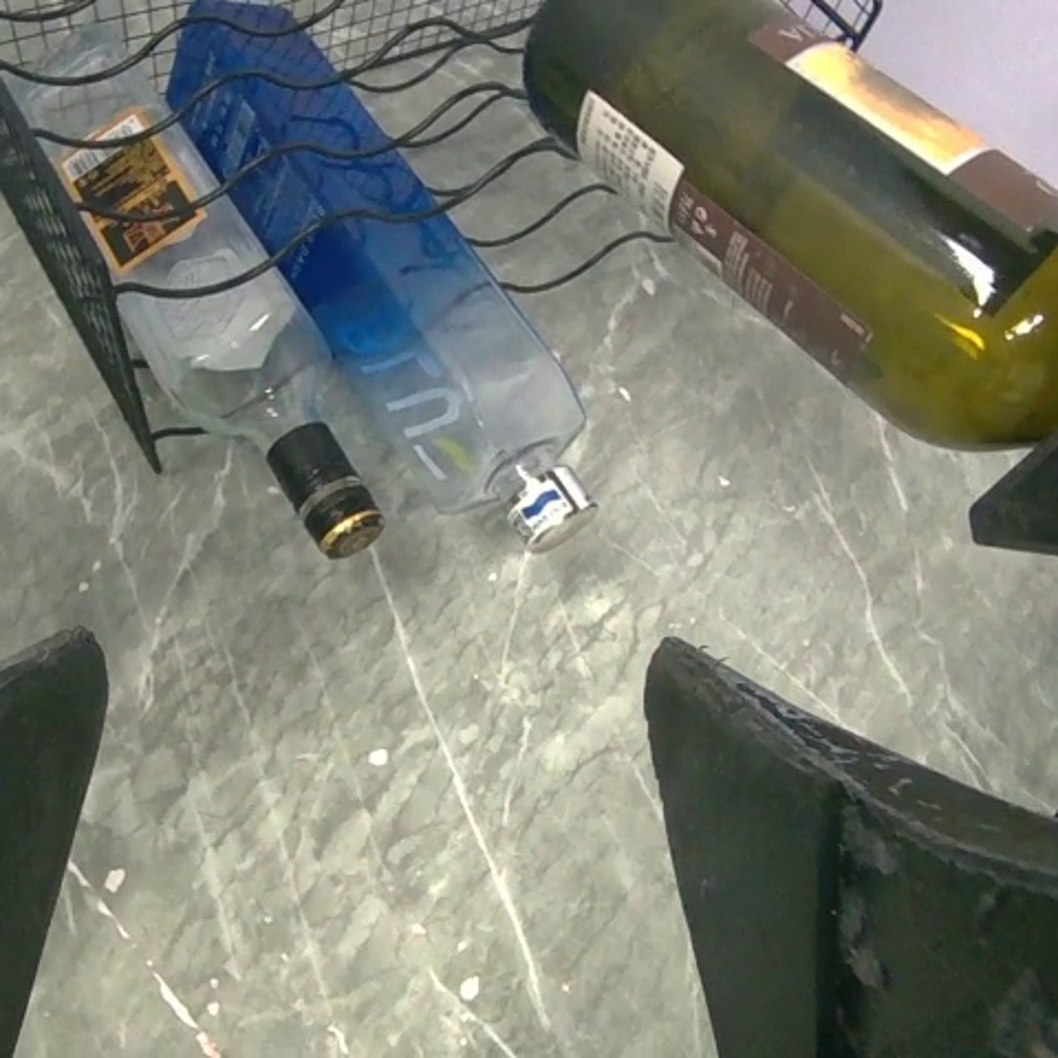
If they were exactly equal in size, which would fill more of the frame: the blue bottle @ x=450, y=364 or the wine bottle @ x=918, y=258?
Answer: The wine bottle.
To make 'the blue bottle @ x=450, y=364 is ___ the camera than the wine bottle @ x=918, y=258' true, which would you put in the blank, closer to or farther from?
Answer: Farther from.
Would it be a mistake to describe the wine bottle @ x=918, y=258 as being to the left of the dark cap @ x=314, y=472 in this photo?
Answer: Yes.
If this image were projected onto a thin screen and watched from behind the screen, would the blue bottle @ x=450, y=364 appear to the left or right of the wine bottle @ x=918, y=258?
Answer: Right.
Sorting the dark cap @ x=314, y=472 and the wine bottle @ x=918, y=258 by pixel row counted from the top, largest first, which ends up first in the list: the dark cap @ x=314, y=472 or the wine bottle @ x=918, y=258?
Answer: The dark cap.
